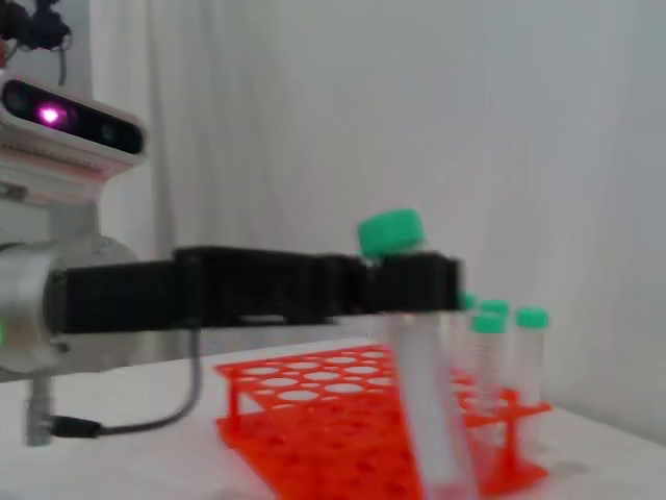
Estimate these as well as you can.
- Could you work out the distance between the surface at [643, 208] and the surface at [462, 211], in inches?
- approx. 7.7in
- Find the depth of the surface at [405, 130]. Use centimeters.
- approx. 72.7cm
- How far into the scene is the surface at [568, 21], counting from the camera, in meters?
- approx. 0.558m
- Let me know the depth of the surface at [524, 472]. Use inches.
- approx. 15.8in
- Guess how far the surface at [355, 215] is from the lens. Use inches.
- approx. 31.5in
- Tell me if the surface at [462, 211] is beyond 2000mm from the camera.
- no
